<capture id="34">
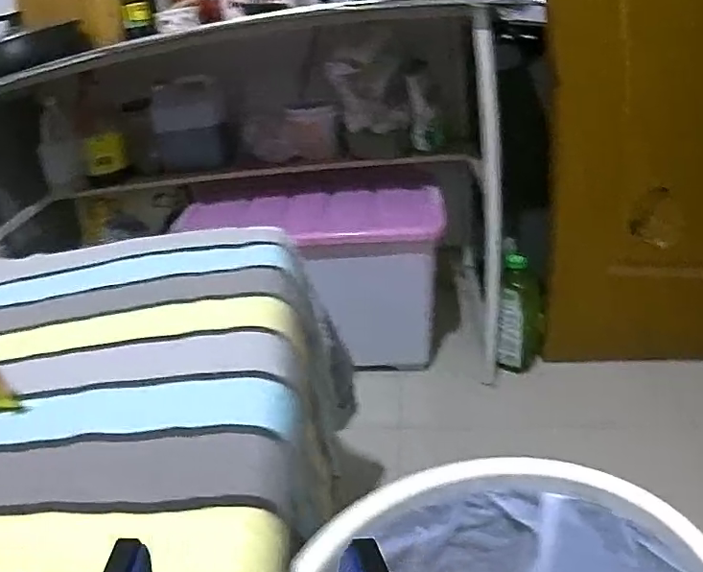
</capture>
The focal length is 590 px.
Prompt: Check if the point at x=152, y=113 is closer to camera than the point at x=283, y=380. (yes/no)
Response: no

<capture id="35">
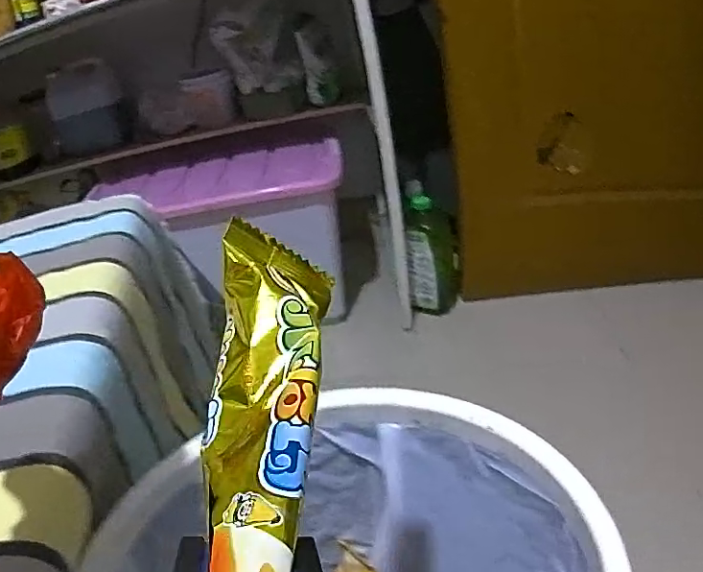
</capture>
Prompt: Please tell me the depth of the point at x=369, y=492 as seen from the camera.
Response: 0.32 m

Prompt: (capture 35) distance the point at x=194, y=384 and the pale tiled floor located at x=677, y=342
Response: 0.98 m

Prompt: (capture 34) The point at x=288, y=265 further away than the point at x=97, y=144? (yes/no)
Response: no

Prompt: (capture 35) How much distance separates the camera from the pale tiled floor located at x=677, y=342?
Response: 1.07 m

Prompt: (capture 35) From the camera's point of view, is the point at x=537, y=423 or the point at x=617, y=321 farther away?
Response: the point at x=617, y=321

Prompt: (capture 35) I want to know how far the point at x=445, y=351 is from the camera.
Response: 1.11 m

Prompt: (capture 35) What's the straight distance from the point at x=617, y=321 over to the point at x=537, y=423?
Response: 0.36 m

